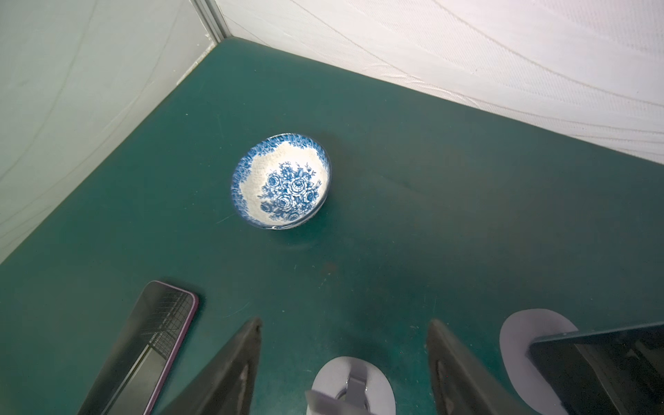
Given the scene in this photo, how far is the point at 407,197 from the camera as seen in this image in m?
0.308

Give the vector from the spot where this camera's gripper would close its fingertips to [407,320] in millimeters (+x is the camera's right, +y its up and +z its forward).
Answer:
(68, -70, 155)

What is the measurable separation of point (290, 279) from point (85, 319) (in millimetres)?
250

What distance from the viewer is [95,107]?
1.254 ft

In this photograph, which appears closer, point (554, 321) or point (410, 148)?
point (554, 321)

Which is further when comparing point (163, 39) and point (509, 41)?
point (163, 39)

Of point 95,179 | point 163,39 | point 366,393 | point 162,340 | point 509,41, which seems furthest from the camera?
point 163,39

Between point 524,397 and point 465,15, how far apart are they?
39.1 cm

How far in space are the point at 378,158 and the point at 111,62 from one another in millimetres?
460

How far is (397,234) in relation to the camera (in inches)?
11.36

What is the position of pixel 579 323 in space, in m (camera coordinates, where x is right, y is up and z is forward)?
(0.237, -0.117, 0.234)

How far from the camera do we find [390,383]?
22.8 cm

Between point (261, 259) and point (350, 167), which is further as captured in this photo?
point (350, 167)

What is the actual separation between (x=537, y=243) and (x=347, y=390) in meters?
0.257

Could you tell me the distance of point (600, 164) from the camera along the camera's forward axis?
304 millimetres

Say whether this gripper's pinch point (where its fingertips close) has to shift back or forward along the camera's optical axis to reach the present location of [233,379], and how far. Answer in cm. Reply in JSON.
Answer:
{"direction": "back", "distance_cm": 3.1}

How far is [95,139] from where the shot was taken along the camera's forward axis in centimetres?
39.7

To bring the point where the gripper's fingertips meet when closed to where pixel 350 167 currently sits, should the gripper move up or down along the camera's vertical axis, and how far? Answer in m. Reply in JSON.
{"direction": "up", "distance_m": 0.094}

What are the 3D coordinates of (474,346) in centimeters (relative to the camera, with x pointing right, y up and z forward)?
(13.0, -13.8, 23.4)

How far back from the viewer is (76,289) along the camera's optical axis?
293 millimetres

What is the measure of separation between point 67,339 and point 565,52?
2.145 feet

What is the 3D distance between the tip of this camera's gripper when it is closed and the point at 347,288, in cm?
17.9

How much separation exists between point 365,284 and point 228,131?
0.314m

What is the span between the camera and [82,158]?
15.32 inches

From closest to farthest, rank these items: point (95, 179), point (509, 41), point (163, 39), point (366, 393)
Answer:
point (366, 393) < point (509, 41) < point (95, 179) < point (163, 39)

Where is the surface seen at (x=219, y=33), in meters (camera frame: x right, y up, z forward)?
(-0.269, 0.334, 0.498)

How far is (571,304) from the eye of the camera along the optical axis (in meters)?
0.242
